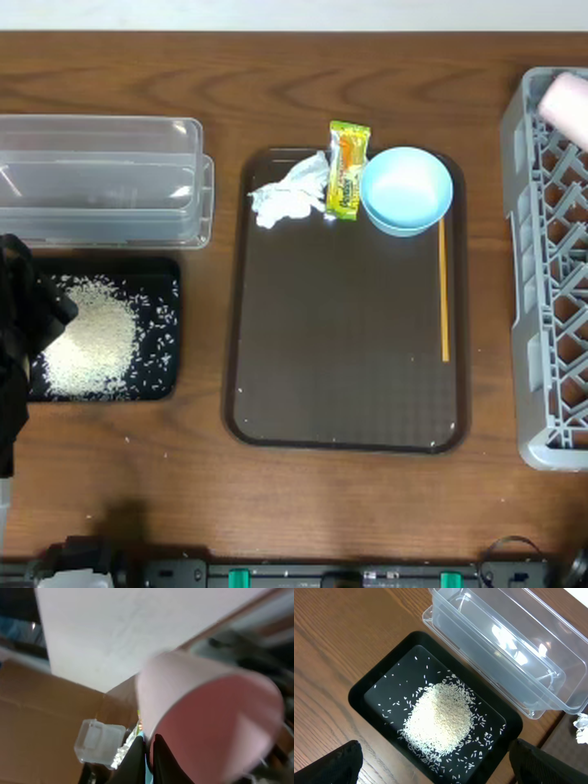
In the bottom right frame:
the black tray at pixel (368,691) lateral position vs fingertips: 12.5 cm left
fingertips to the black tray at pixel (368,691) along approach axis: 22.4 cm
